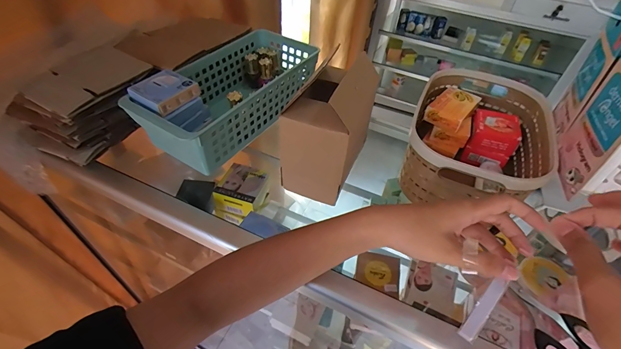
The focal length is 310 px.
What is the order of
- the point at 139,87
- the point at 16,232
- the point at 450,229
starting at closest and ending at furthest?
the point at 450,229 → the point at 139,87 → the point at 16,232

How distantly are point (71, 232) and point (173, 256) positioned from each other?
305 millimetres

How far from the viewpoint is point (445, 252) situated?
0.876ft

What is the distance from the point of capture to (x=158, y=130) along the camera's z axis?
1.252 feet

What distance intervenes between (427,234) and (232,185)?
429mm

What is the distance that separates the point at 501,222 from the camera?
11.91 inches

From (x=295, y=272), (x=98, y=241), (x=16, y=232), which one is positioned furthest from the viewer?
(x=98, y=241)

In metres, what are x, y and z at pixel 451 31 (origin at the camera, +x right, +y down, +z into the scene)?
(0.719, -0.726, 1.581)

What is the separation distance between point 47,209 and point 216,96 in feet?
1.416

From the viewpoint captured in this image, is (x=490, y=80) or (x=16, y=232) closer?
(x=490, y=80)

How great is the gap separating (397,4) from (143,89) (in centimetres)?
180.0

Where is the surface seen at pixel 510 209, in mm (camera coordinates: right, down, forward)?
(181, 31, 282)

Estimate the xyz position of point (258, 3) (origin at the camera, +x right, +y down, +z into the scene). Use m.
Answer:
(-0.124, -0.411, 0.746)

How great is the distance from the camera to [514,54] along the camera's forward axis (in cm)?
146.7

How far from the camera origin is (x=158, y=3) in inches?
26.07

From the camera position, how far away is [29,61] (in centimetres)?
56.1

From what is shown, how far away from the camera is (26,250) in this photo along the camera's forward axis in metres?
0.599

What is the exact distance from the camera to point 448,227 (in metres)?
0.270

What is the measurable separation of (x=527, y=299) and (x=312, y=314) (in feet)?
0.978

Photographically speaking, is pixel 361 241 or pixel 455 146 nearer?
pixel 361 241

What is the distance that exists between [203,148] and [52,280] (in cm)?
54.0

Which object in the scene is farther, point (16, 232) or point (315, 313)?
point (16, 232)

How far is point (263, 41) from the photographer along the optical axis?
22.63 inches
